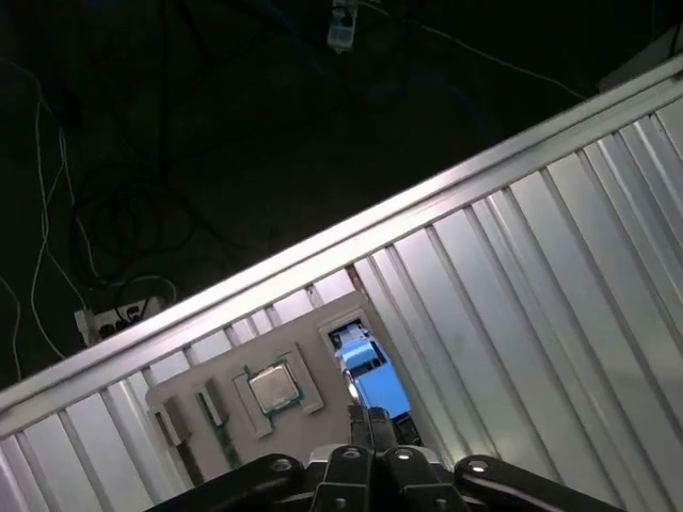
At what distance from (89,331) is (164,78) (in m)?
0.725

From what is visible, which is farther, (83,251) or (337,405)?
(83,251)

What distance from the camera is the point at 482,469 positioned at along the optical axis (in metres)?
0.106

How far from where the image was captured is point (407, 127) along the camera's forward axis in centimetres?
123.0

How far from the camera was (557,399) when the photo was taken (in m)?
0.372

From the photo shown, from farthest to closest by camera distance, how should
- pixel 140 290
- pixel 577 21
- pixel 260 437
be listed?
pixel 577 21
pixel 140 290
pixel 260 437

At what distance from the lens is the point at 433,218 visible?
14.86 inches

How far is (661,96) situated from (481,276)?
0.799ft

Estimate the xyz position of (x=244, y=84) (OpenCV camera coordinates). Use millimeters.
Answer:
(-277, -508, 1206)

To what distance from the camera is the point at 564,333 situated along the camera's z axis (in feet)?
1.233

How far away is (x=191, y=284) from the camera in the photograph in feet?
3.862

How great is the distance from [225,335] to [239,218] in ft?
2.843

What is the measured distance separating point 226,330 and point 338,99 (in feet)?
3.309

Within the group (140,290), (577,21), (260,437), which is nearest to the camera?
(260,437)

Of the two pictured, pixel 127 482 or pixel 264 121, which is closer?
pixel 127 482

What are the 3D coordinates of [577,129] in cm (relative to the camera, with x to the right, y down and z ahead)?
(21.8, -12.2, 38.6)

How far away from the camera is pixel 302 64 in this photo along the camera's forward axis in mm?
1218

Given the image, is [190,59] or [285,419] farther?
[190,59]

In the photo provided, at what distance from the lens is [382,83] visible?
1231mm

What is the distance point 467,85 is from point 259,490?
1.344 m

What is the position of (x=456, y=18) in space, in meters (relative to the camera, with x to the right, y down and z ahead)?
(0.343, -0.727, 1.251)

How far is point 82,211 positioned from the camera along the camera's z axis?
1.183 meters

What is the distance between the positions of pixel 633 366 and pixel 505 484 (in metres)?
0.356
